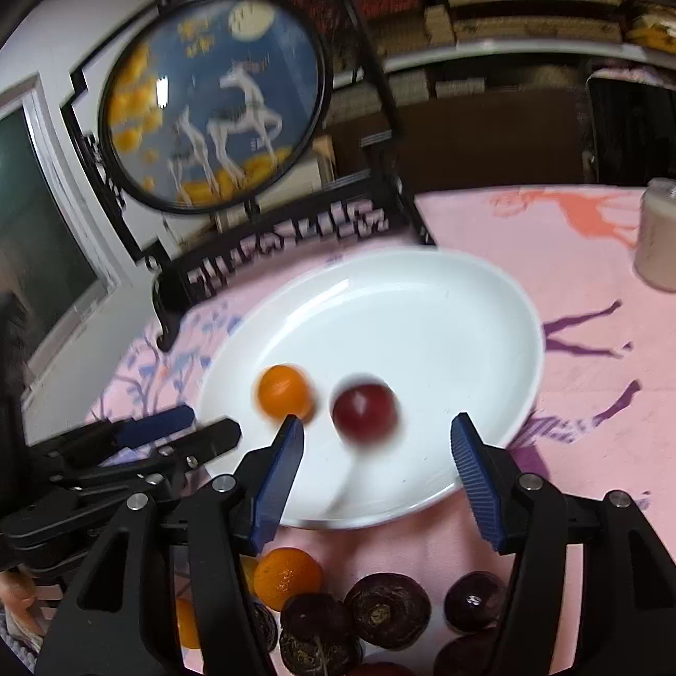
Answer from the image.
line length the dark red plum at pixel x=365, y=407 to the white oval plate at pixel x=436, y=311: 121 mm
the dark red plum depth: 173 mm
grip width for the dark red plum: 39 mm
